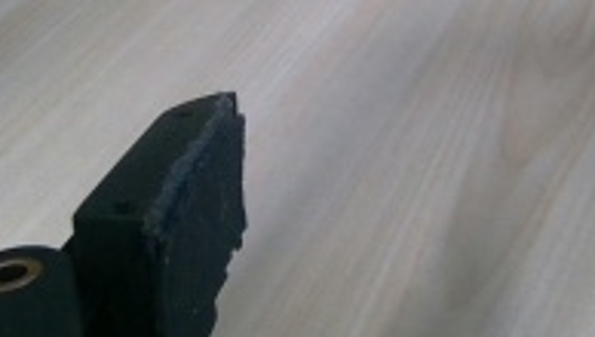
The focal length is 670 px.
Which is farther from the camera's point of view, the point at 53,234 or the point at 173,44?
the point at 173,44

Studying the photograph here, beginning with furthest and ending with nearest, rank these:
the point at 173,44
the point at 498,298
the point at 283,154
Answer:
the point at 173,44 > the point at 283,154 > the point at 498,298

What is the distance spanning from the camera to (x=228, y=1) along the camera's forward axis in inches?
8.42

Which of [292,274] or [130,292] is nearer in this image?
[130,292]

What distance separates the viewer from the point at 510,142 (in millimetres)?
182

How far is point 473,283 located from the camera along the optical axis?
0.528 feet

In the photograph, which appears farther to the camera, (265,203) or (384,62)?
(384,62)

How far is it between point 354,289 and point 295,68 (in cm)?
7.0

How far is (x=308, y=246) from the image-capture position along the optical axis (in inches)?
6.60

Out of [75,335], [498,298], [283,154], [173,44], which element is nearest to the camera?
[75,335]

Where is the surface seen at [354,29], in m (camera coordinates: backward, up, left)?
(-0.206, 0.044, -0.018)

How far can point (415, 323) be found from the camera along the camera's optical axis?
15.7cm

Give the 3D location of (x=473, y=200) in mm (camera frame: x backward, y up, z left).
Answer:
(-173, -8, -47)

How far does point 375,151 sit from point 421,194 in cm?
1.8

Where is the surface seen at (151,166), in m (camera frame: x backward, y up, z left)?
(-0.082, 0.000, 0.017)

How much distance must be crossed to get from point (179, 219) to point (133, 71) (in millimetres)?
132

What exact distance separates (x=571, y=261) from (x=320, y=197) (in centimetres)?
6.6

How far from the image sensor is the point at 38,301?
6.7 cm

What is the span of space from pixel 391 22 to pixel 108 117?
8.9cm

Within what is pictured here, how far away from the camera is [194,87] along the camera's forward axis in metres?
0.195

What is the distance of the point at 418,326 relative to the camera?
0.512 ft

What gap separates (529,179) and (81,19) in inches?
5.61

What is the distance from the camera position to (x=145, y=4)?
21.4 centimetres
